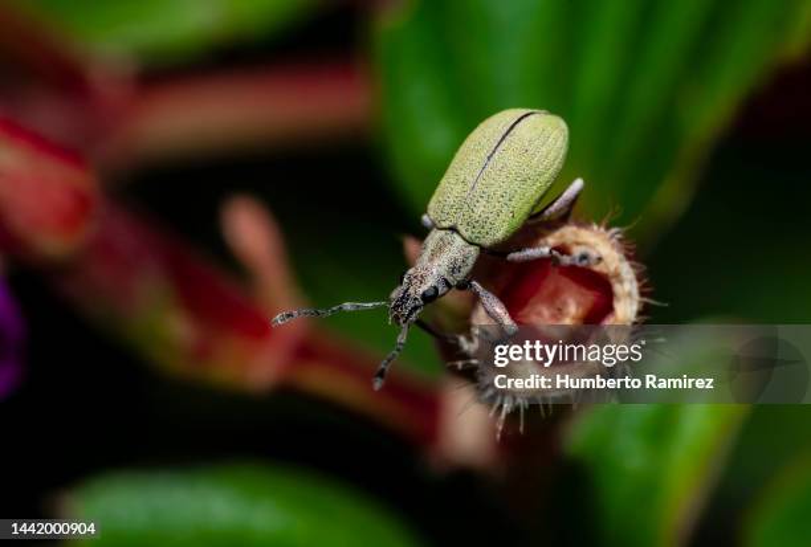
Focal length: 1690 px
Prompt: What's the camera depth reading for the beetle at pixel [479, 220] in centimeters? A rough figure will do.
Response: 6cm

